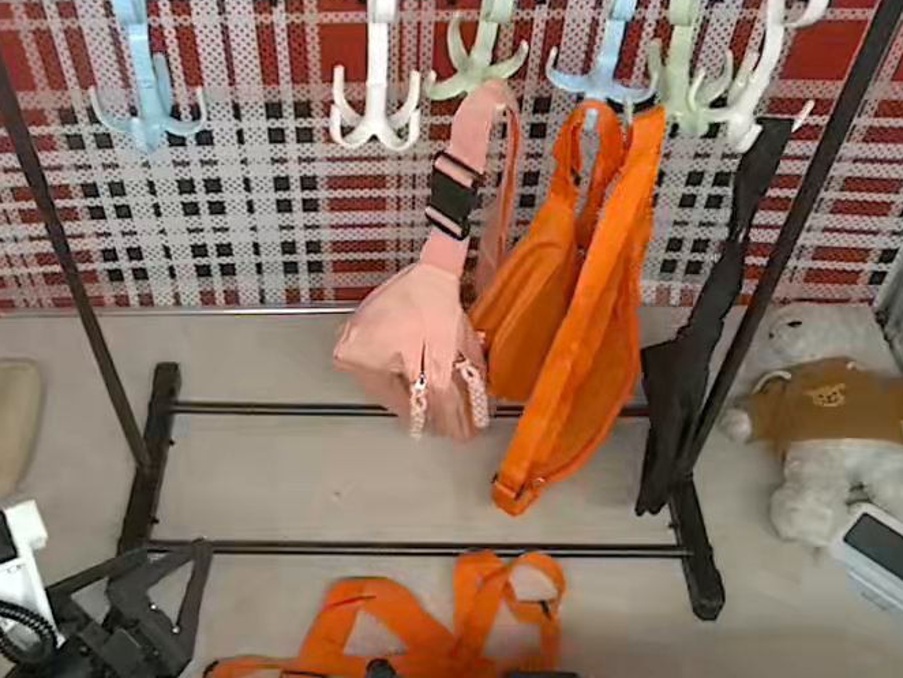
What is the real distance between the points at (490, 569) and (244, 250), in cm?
51.1
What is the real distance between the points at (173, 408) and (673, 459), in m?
0.555
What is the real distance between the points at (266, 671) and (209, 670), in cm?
5.7
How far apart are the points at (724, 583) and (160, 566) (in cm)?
60.0
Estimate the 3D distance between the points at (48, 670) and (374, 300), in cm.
41.4
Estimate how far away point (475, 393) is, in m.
0.885
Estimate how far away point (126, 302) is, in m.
1.281
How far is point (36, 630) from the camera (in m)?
0.591
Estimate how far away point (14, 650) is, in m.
0.604
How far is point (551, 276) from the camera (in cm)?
86.3
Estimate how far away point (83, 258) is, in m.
1.222
